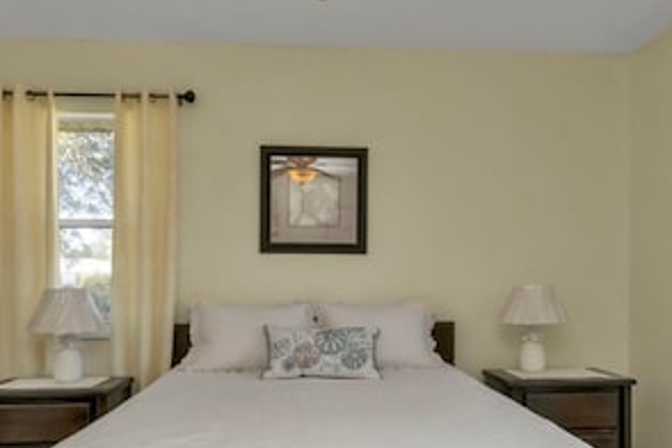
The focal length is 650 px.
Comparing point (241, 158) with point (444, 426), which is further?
point (241, 158)

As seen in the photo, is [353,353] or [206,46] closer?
[353,353]

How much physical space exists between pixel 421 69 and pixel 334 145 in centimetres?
69

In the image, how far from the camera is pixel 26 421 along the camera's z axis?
3.15 metres

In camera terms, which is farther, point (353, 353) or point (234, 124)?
point (234, 124)

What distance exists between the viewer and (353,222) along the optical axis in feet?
12.6

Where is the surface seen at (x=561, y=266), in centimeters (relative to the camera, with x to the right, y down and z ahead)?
(139, 27, 390)

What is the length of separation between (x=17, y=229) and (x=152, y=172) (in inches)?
31.2

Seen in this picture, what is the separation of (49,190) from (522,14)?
8.97ft

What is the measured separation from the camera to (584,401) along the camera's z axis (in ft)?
10.6

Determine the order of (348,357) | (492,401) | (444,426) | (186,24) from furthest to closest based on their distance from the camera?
(186,24)
(348,357)
(492,401)
(444,426)

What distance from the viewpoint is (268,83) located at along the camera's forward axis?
3.92m

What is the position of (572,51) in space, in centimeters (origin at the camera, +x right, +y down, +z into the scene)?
(144, -102, 399)

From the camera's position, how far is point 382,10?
3409mm

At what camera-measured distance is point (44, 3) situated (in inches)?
135

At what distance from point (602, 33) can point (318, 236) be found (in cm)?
196

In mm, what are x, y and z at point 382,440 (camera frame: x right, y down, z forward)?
(141, 643, 1840)

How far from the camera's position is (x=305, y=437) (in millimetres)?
1882

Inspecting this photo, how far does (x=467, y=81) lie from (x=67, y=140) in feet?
7.78

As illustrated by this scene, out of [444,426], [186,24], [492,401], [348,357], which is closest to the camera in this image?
[444,426]

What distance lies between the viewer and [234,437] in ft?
6.23

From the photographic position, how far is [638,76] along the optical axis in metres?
3.92

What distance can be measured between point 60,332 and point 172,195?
0.95 m
